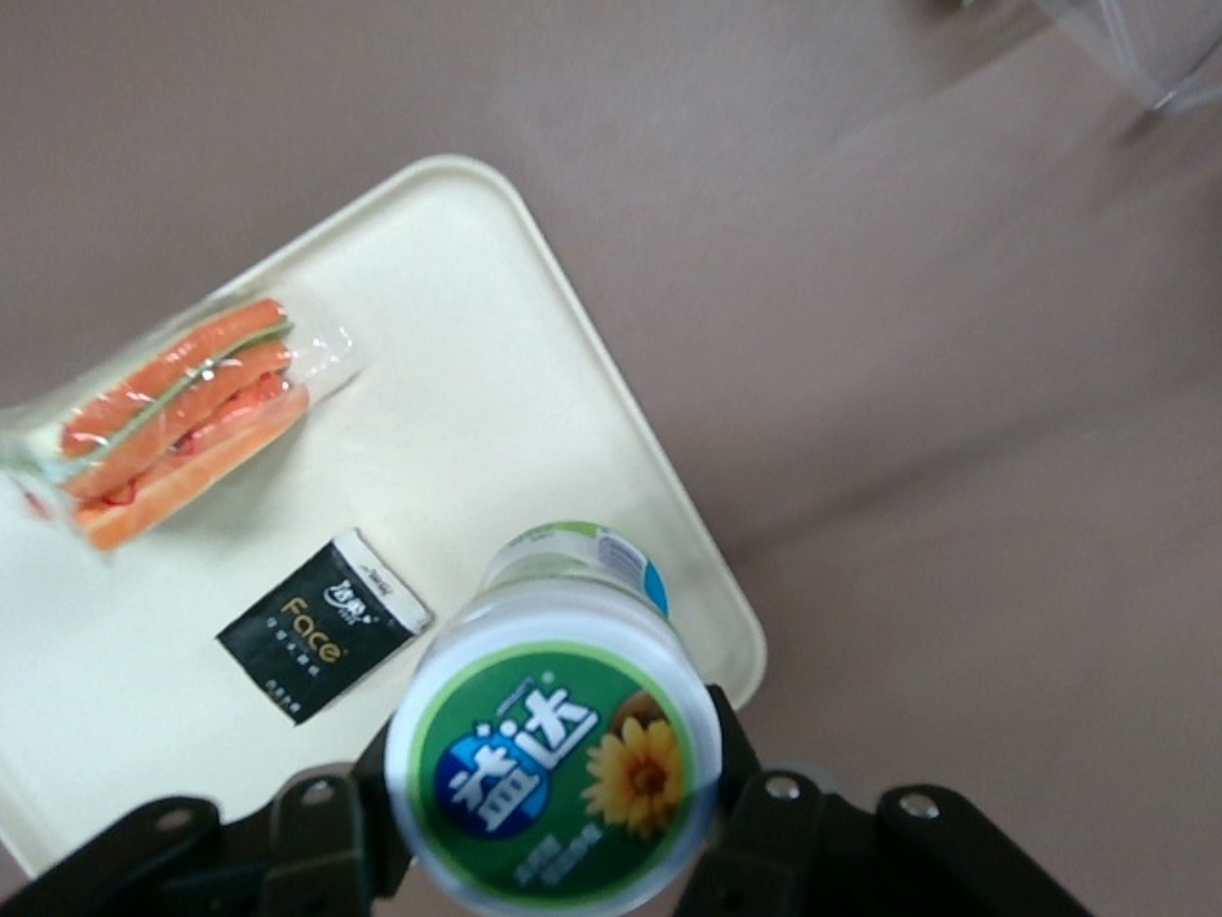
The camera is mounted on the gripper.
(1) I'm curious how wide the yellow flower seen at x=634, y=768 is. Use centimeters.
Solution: 1.5cm
